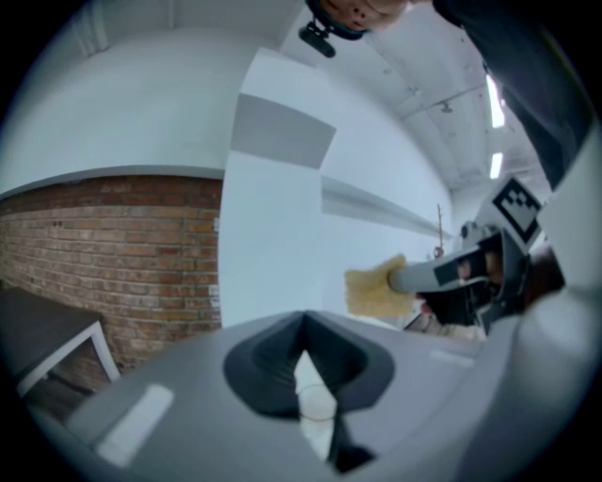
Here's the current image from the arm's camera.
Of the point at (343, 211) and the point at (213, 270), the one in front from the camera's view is the point at (213, 270).
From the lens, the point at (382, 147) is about 1015 mm away.
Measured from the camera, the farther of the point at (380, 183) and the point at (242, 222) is the point at (380, 183).
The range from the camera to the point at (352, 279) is 163 mm.
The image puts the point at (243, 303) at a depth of 447 mm.
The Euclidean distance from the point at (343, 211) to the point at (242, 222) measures 694 mm.
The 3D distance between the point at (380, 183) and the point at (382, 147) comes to 431 mm.
